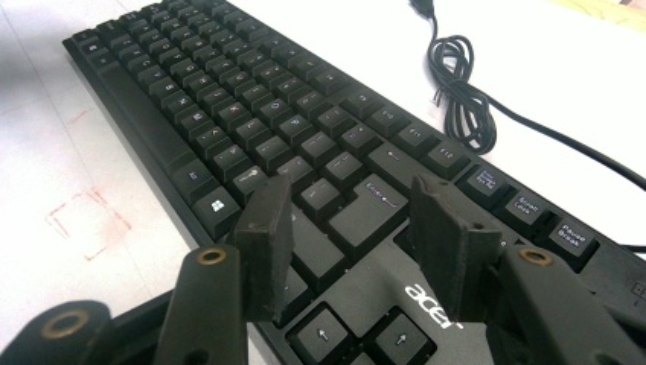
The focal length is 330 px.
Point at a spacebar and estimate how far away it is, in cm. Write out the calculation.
Position in the image: (174, 155)
Edge pixels: (133, 126), (156, 109)
Apparent size = sqrt((156 - 133)^2 + (126 - 109)^2) = 29 px
Actual size: about 1.6 cm
Depth = focal length * actual size / apparent size = 330 * 1.6 / 29 = 18.2 cm
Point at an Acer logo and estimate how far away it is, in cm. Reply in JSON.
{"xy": [428, 304], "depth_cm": 12.2}
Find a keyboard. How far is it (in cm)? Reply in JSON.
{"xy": [236, 111], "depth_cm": 18.7}
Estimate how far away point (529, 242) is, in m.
0.133
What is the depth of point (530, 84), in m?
0.233
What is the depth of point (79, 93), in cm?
23.5
